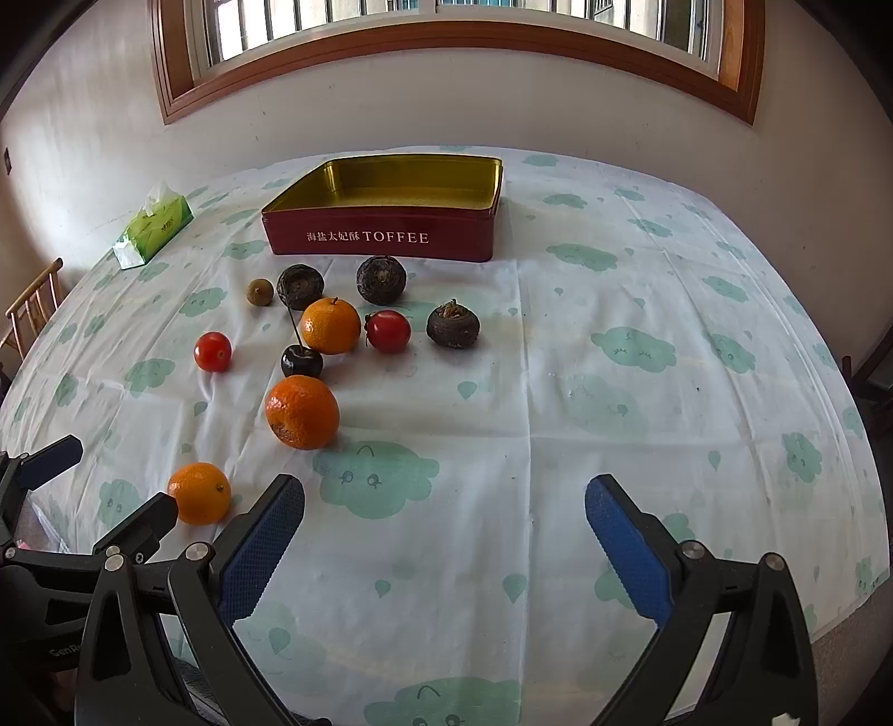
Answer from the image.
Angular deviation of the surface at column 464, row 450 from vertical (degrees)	90
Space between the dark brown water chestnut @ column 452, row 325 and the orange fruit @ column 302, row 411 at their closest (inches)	3
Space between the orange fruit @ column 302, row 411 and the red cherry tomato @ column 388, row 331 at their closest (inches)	2
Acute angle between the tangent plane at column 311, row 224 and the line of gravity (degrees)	2
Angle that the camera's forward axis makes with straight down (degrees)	40
